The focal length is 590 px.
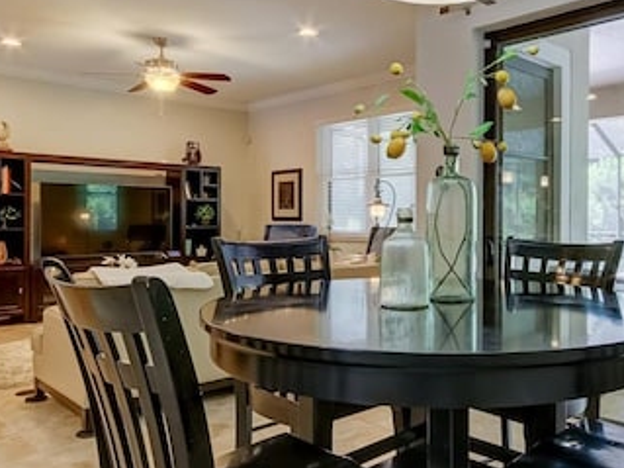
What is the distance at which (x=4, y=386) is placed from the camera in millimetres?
4326

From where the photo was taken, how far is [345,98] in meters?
7.27

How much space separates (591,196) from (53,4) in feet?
13.8

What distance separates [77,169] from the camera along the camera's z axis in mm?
7475

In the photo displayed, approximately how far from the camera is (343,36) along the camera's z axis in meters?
5.25

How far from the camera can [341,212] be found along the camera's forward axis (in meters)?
7.47

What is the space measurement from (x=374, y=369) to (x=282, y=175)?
7.28m

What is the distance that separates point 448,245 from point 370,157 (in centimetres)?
560

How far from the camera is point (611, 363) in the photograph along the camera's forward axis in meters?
1.07

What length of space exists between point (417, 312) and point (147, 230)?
6755mm

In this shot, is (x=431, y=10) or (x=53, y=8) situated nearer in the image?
(x=431, y=10)

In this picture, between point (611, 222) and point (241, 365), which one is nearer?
point (241, 365)

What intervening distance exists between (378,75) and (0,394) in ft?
15.1

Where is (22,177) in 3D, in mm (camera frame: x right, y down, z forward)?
(-3045, -636, 7005)

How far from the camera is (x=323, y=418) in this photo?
71.8 inches

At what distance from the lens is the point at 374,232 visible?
630 centimetres

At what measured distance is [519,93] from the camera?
3601mm

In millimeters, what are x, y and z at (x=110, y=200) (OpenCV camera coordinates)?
(-2336, -419, 7598)

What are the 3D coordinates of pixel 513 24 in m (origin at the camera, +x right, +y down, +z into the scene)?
(1.21, -1.26, 3.34)

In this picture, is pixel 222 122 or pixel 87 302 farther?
pixel 222 122

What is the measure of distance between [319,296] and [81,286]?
96 cm

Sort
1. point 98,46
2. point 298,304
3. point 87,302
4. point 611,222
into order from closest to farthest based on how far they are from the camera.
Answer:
point 87,302 < point 298,304 < point 611,222 < point 98,46

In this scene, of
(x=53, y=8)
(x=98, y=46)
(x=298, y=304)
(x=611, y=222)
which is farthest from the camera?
(x=98, y=46)
